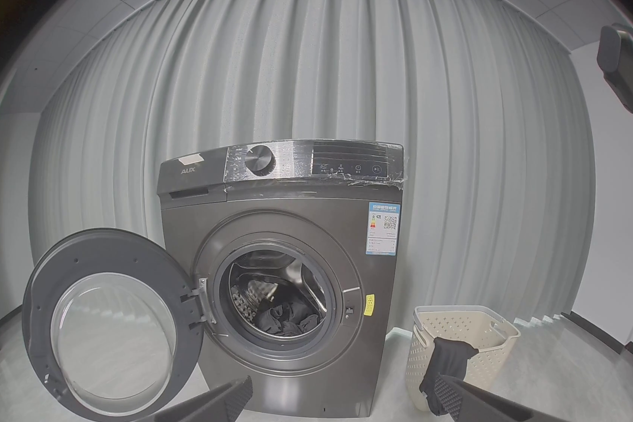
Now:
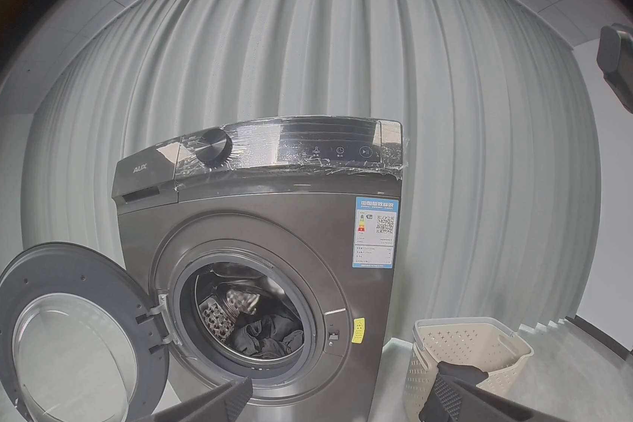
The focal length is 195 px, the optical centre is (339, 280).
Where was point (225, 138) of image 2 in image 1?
[270, 154]
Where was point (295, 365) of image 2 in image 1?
[313, 339]
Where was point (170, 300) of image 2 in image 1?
[210, 283]
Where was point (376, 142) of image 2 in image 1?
[384, 161]
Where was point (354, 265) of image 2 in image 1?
[367, 252]
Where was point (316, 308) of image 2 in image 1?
[336, 287]
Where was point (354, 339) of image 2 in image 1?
[366, 312]
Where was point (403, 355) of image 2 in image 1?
[404, 343]
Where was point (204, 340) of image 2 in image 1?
[235, 319]
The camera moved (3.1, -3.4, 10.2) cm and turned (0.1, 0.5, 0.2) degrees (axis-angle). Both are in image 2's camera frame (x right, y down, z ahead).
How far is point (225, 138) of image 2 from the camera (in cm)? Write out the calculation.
Same point in image 1: (270, 154)
Lens distortion: too large to triangulate
Depth ≈ 22.9 cm
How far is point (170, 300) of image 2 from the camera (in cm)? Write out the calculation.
Same point in image 1: (210, 283)
Lens distortion: too large to triangulate
Depth ≈ 34.4 cm
